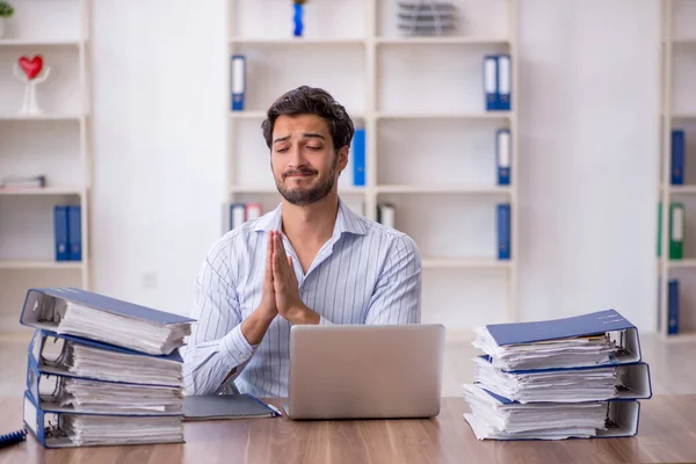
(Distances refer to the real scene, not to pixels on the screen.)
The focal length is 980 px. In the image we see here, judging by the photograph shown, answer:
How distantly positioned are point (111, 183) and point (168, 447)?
400 centimetres

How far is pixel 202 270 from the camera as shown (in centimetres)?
245

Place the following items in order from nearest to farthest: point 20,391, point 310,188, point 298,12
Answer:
1. point 310,188
2. point 20,391
3. point 298,12

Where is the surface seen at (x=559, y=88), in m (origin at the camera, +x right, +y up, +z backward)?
(1.20, 0.81, -5.57)

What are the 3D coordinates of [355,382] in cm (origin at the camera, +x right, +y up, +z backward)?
(1, -28, -186)

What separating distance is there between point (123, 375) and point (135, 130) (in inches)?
157

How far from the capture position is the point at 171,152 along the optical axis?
18.2ft

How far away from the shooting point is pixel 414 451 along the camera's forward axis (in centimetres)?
173

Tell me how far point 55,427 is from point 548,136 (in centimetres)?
424

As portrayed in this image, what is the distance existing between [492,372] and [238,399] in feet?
1.76

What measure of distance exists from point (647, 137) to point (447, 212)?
48.0 inches

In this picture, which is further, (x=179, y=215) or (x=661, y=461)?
(x=179, y=215)

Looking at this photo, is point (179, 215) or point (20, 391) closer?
point (20, 391)

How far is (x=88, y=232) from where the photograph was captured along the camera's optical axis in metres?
5.57

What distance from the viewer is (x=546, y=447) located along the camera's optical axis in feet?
5.77

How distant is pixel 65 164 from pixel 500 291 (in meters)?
2.59

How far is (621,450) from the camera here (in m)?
1.74

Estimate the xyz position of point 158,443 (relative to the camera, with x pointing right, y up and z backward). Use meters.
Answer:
(-0.34, -0.38, -1.76)

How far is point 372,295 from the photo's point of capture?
247cm

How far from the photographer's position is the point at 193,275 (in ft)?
18.3

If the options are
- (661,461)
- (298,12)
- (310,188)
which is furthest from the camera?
(298,12)

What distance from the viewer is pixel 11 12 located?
5.39 m

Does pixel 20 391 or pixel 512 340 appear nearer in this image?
pixel 512 340
